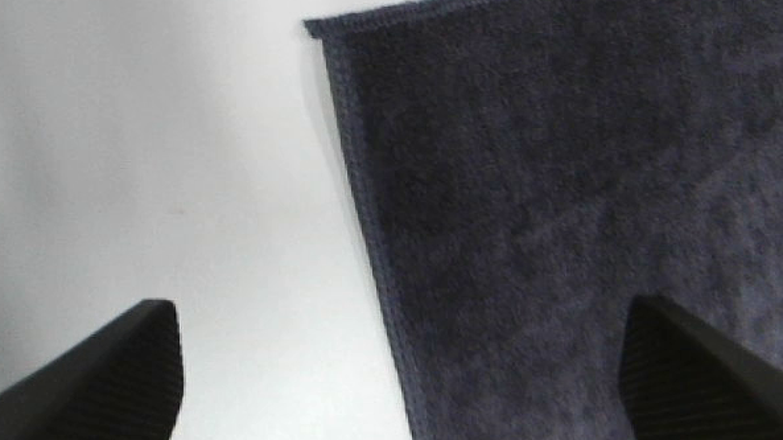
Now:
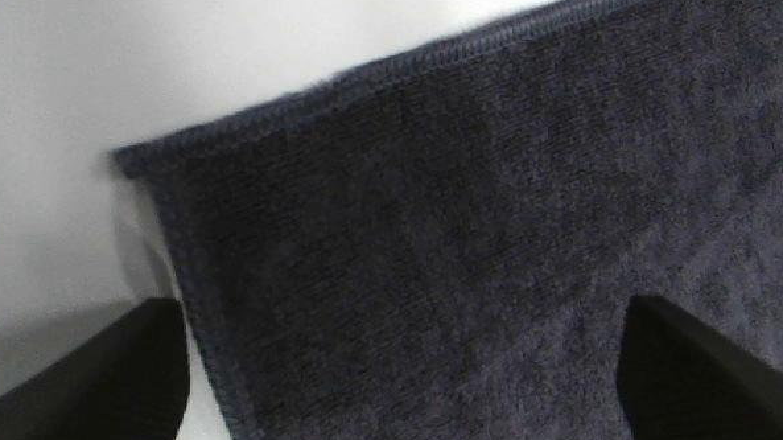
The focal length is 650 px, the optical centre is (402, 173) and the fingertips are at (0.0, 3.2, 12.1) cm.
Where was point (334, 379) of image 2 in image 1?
[431, 209]
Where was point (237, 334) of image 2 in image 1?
[372, 157]
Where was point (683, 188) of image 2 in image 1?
[695, 121]
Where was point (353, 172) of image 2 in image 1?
[449, 60]
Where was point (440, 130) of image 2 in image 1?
[509, 42]
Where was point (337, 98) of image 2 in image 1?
[440, 7]
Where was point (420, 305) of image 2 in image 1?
[492, 169]
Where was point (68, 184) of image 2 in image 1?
[276, 38]
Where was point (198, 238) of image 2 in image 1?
[352, 83]
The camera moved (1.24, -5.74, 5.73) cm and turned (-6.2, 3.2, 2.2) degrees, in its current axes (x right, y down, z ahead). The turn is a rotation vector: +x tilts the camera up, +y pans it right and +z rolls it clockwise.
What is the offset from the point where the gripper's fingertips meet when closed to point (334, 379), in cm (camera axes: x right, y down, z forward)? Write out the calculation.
Match in image 1: (431, 209)
Lens distortion: small
Without the rotation = (431, 209) rotated by (6.2, -3.2, -2.2) degrees = (395, 138)
Disparity in y = 138 - 379 = -241 px
Pixels from centre = 138 - 173 = -35 px
Depth = (focal length * move down - pixels from centre * move ahead) / disparity = (650 * (-5.74) - (-35) * 5.73) / (-241) = (-3731 - (-200.55)) / (-241) = -3530.45 / (-241) = 14.6 cm
Right of the camera = (x - centre x) * depth / focal length = (334 - 402) * 14.6 / 650 = -1.5 cm
Down from the camera = (y - centre y) * depth / focal length = (379 - 173) * 14.6 / 650 = 4.6 cm
Offset = (right, down, depth) - fingertips = (-1.5, 4.6, 14.6) - (0.0, 3.2, 12.1) = (-1.5, 1.4, 2.5) cm
Between the fingers? no
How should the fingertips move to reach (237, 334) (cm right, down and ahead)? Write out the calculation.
Match in image 1: (372, 157)
Lens distortion: small
Without the rotation = (372, 157) rotated by (6.2, -3.2, -2.2) degrees = (333, 88)
Disparity in y = 88 - 334 = -246 px
Pixels from centre = 88 - 173 = -85 px
Depth = (focal length * move down - pixels from centre * move ahead) / disparity = (650 * (-5.74) - (-85) * 5.73) / (-246) = (-3731 - (-487.05)) / (-246) = -3243.95 / (-246) = 13.2 cm
Right of the camera = (x - centre x) * depth / focal length = (237 - 402) * 13.2 / 650 = -3.4 cm
Down from the camera = (y - centre y) * depth / focal length = (334 - 173) * 13.2 / 650 = 3.3 cm
Offset = (right, down, depth) - fingertips = (-3.4, 3.3, 13.2) - (0.0, 3.2, 12.1) = (-3.4, 0.1, 1.1) cm
Between the fingers? maybe
